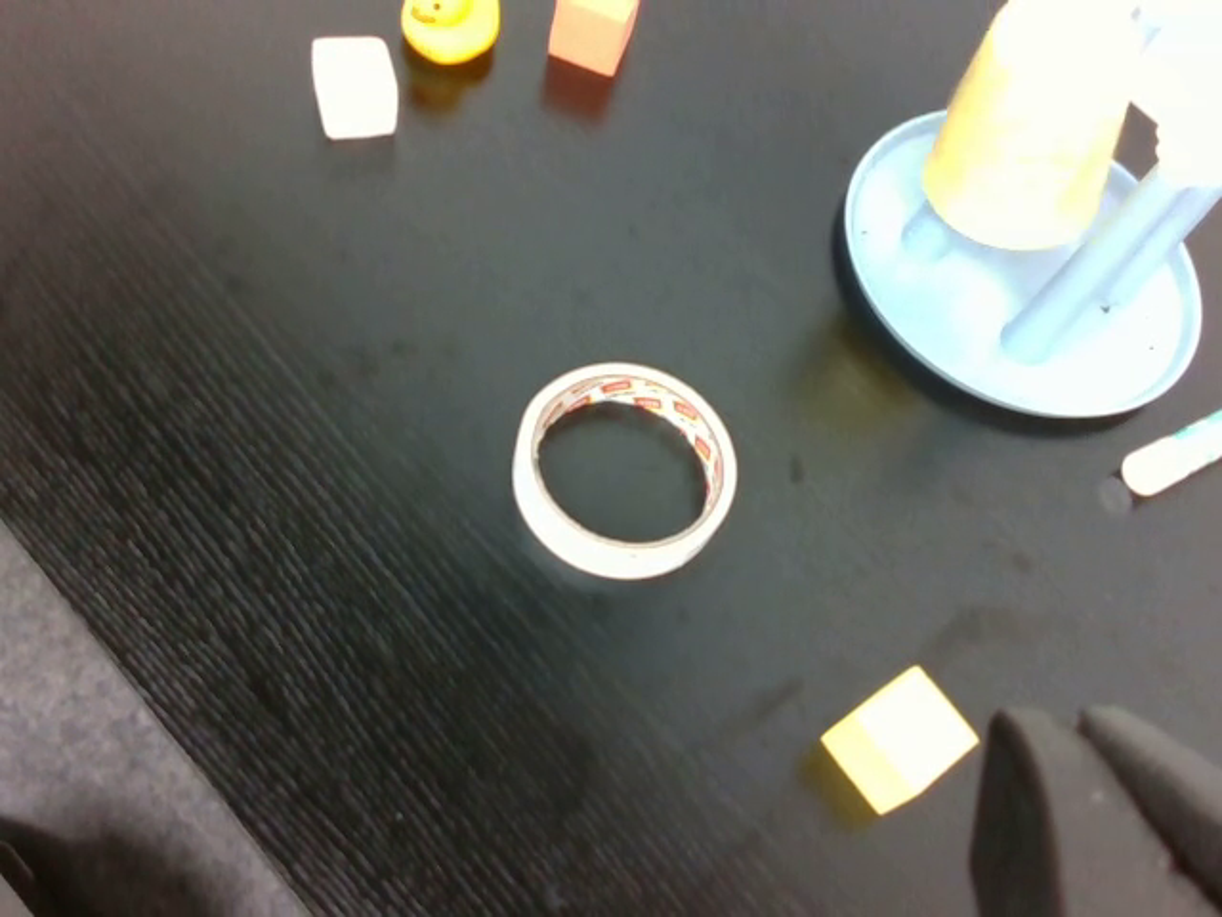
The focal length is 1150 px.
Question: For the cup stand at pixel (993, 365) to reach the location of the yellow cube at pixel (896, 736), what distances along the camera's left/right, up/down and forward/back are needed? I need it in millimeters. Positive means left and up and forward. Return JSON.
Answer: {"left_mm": 84, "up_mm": -149, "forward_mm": -143}

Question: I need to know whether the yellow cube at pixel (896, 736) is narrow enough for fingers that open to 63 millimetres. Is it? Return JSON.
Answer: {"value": true}

